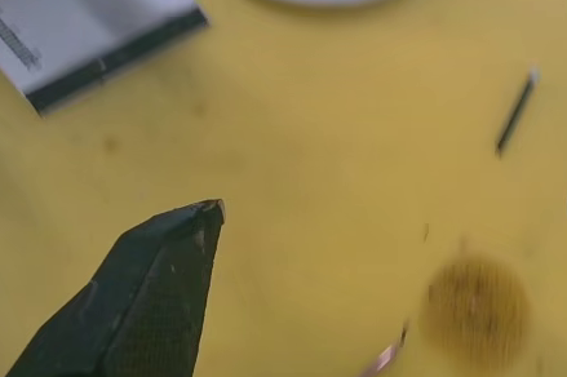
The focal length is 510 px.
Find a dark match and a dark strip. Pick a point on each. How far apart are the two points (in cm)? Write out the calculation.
Dark match: at (518, 109), depth ≈ 23.4 cm
Dark strip: at (159, 38), depth ≈ 22.7 cm
Difference across the image ≈ 16.7 cm
Depth difference = 23.4 - 22.7 = 0.7 cm
Distance = √(difference across the image² + depth difference²) = √(16.7² + 0.7²) = 16.7 cm
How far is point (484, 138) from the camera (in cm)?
22.6
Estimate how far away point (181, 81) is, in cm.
22.0
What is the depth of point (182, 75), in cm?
22.3
